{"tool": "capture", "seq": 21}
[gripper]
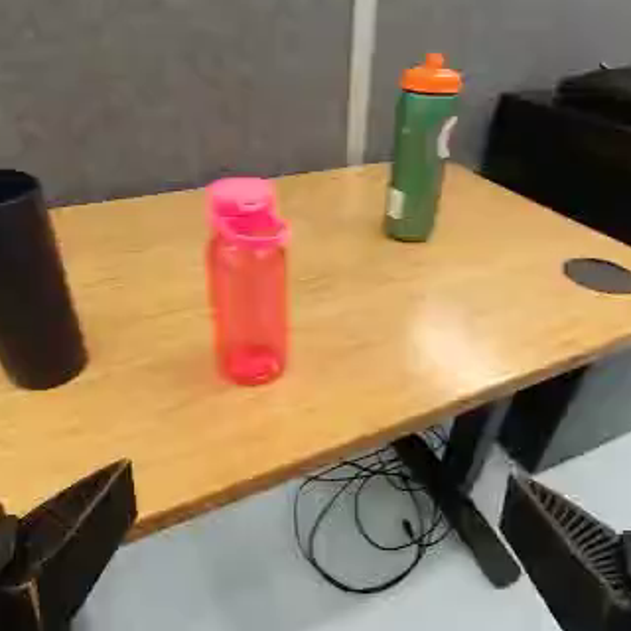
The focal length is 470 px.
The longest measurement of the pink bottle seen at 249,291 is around seventeen centimetres.
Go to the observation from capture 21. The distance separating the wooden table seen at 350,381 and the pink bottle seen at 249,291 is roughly fourteen centimetres.
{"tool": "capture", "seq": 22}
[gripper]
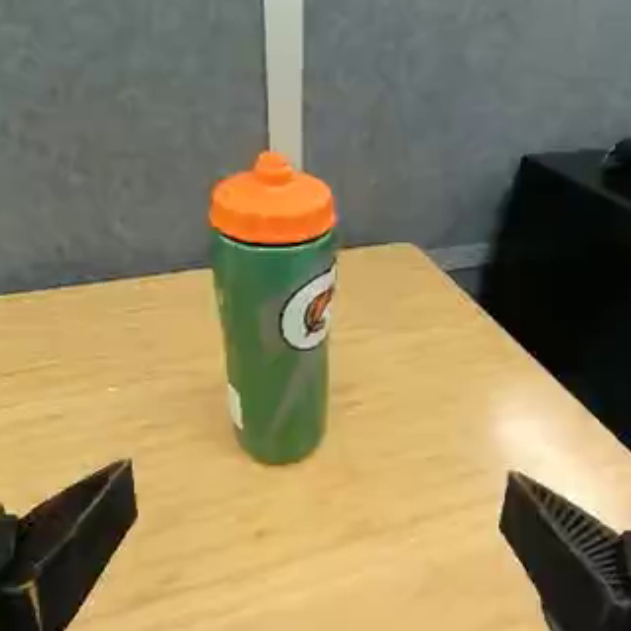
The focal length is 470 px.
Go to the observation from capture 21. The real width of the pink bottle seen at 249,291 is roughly six centimetres.
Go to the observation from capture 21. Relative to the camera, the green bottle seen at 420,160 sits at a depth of sixty centimetres.
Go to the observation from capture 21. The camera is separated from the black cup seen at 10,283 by thirty-five centimetres.
